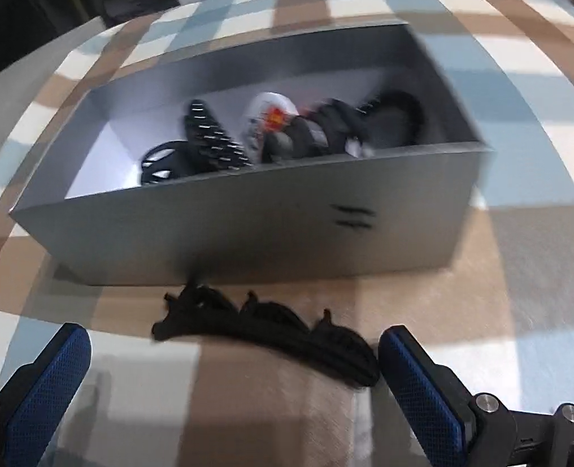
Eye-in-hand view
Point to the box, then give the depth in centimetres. column 256, row 220, 11.1cm
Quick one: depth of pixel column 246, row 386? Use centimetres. 12.2
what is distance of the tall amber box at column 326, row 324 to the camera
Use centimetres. not in view
